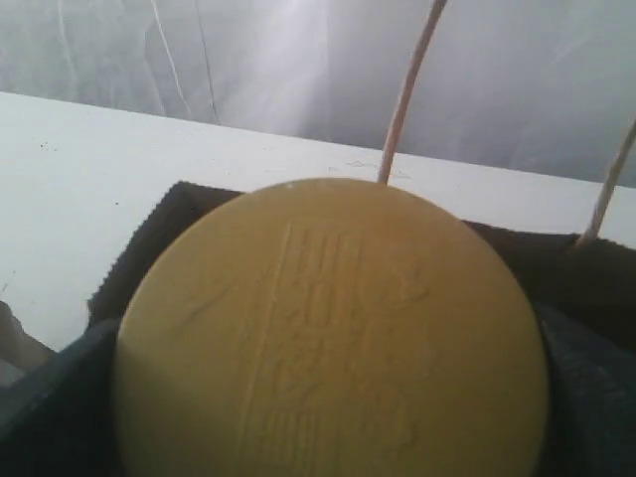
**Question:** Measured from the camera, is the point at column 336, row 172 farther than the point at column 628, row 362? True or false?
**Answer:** true

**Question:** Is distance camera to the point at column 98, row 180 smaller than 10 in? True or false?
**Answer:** false

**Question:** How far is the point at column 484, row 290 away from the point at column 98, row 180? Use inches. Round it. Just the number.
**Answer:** 21

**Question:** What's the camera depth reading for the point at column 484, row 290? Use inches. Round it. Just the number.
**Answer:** 3

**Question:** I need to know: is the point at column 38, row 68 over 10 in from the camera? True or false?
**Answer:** true

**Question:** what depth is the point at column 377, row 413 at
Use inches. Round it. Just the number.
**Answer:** 3

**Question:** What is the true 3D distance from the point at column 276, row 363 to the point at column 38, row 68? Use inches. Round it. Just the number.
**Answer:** 32

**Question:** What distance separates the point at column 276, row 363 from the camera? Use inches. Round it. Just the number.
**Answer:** 3

